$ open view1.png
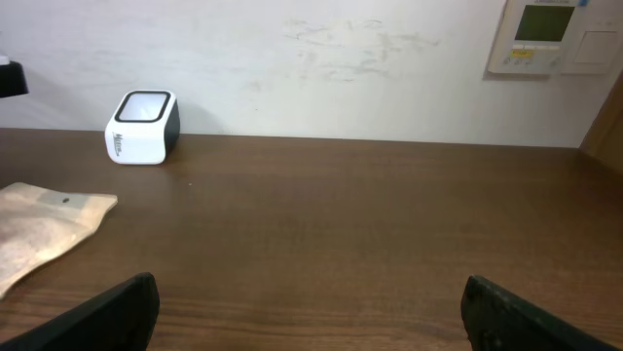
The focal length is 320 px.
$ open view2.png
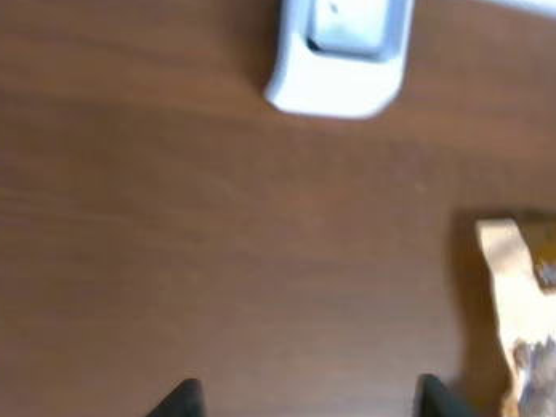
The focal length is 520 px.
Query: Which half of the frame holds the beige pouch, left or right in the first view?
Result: Left
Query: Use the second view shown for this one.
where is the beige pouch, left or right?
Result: Right
